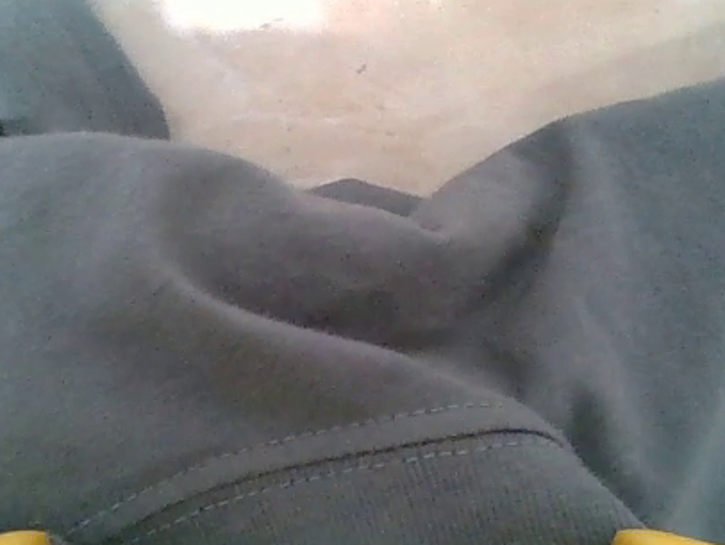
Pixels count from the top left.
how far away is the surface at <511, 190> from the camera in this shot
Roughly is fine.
0.13 m

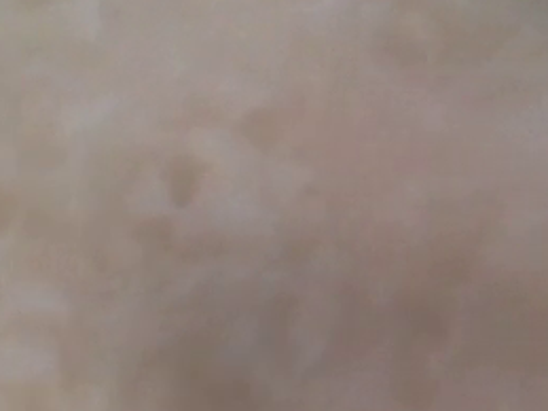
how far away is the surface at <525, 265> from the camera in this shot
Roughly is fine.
0.19 m

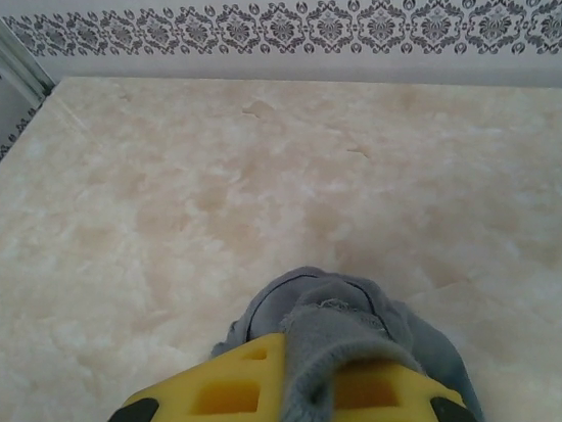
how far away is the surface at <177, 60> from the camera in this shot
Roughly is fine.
0.58 m

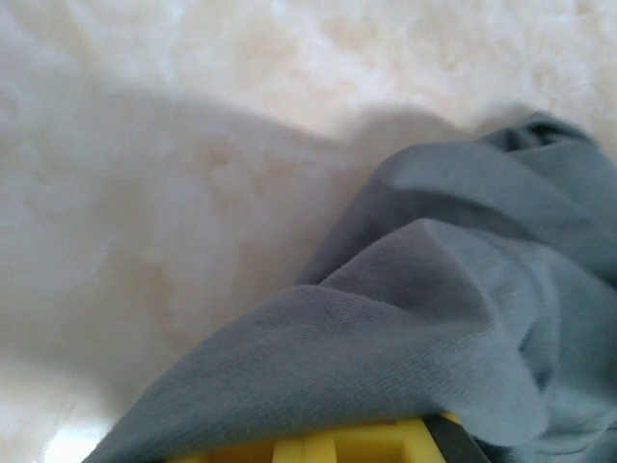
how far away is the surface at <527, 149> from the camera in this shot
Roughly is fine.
0.20 m

